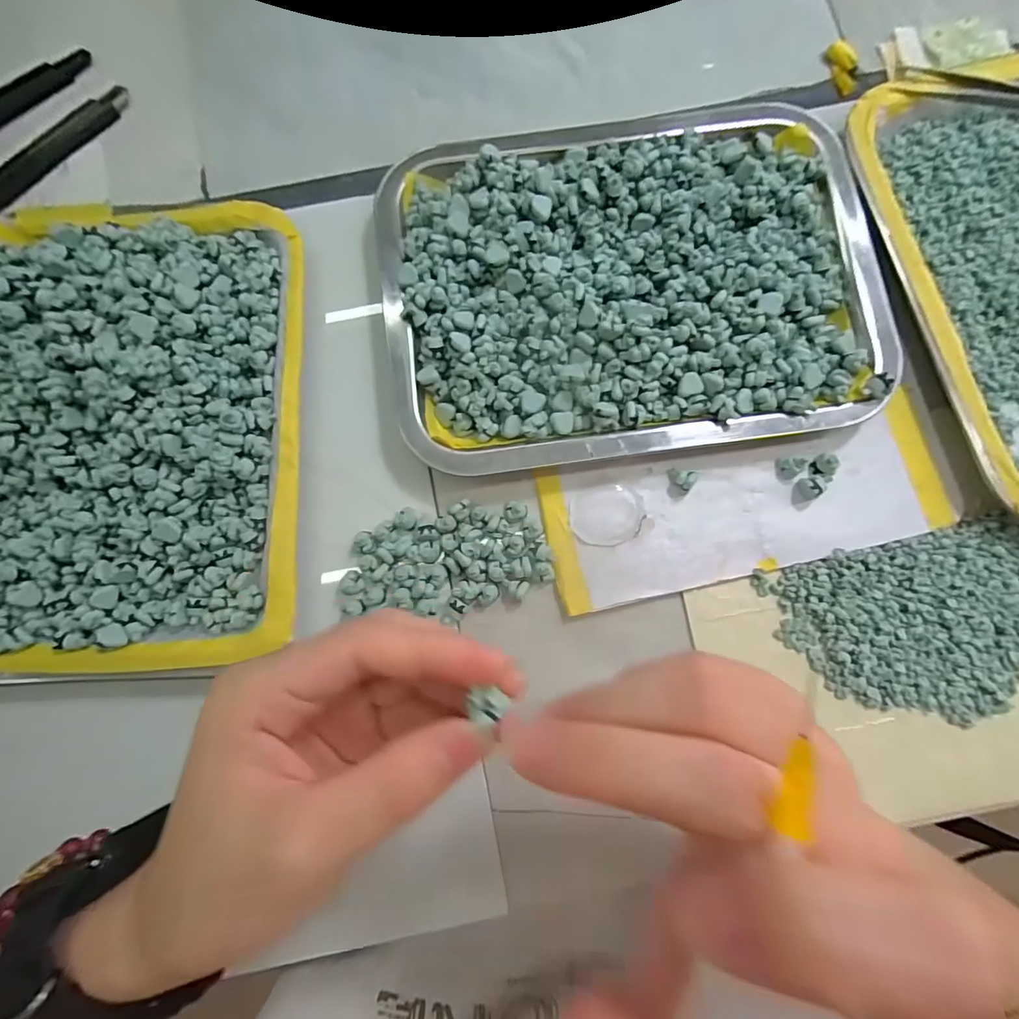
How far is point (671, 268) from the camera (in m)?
0.243
